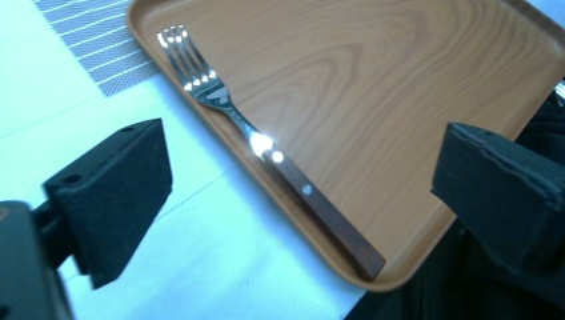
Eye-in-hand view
which of the wooden tray @ (x=352, y=76) and the fork @ (x=204, y=87) does the camera see from farther away The wooden tray sits farther back.
Work out how far the reddish-brown wooden handle @ (x=361, y=255) is from the camera's viewpoint. The camera is 170 mm from the reddish-brown wooden handle @ (x=361, y=255).
From end to end, how long is the reddish-brown wooden handle @ (x=361, y=255)? Approximately 98 mm.
How wide does the hand have to open to take the reddish-brown wooden handle @ (x=361, y=255)? Around 14 mm across.
